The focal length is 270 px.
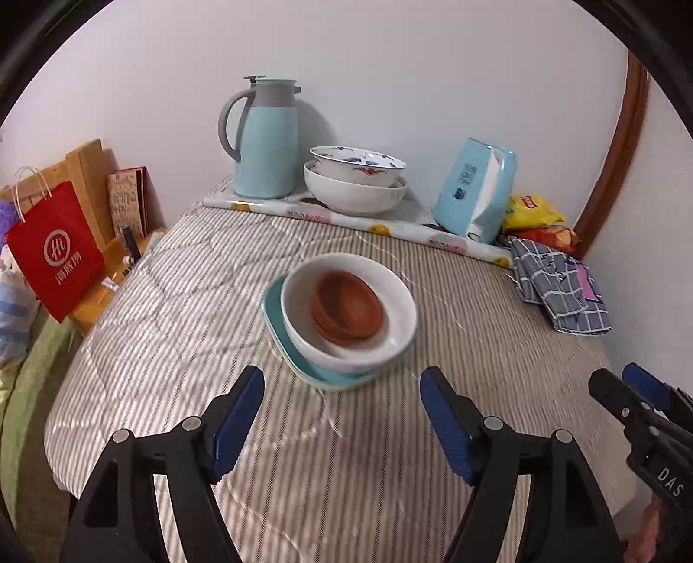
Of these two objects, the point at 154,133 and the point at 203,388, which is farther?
the point at 154,133

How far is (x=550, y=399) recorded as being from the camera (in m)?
0.272

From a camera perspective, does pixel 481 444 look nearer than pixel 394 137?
Yes

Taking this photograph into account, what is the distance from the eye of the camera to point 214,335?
0.271 metres

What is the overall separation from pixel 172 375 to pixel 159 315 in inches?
3.55

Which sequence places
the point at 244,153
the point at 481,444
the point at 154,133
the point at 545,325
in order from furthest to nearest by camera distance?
1. the point at 154,133
2. the point at 244,153
3. the point at 545,325
4. the point at 481,444

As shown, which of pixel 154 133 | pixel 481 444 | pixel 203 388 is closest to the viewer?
pixel 481 444

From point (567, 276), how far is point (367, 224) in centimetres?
43.2

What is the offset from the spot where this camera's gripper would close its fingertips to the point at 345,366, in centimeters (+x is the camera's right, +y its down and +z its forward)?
(0.2, 1.6, 7.4)

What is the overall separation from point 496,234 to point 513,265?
83 mm

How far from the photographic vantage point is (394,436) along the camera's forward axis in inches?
8.96

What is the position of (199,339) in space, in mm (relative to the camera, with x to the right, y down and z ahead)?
(-159, 43, 264)

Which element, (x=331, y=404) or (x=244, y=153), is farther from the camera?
(x=244, y=153)

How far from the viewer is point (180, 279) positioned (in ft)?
1.040

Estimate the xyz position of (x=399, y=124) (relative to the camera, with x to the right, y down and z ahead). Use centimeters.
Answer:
(12.2, -37.6, 46.8)

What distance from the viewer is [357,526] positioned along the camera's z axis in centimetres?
16.5

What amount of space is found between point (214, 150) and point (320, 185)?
34.8 centimetres

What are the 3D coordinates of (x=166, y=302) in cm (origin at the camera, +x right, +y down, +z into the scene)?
(-22.5, 0.1, 28.8)

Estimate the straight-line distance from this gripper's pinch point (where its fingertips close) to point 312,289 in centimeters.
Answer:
12.2

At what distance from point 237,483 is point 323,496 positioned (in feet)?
0.243

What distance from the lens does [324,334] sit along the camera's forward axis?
0.758ft

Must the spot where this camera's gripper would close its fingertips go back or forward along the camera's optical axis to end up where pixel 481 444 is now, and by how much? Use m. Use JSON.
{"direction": "back", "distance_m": 0.064}

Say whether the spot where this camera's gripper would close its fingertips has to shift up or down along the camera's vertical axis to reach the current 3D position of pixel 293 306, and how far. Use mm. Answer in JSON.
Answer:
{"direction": "up", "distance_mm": 30}

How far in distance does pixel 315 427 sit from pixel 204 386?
0.116m

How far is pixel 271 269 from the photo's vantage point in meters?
0.354

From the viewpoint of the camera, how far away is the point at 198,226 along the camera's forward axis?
1.307 feet

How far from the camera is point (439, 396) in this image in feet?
0.302
